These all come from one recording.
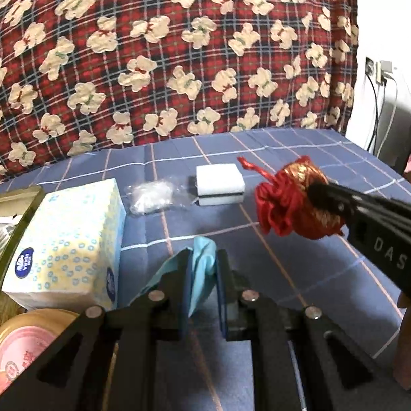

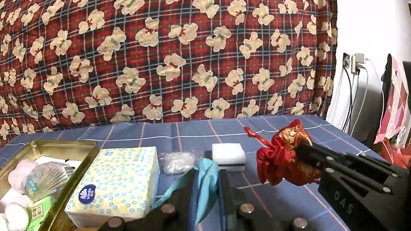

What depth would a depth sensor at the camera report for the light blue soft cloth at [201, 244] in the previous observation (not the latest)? The depth is 0.121 metres.
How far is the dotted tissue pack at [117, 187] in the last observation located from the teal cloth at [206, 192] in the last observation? Somewhere around 0.112 metres.
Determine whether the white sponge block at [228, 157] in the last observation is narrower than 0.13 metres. Yes
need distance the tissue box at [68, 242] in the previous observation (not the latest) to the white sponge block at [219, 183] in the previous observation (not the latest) Straight line: 0.168 metres.
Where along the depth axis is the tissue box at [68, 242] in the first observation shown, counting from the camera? Its depth is about 0.124 metres.
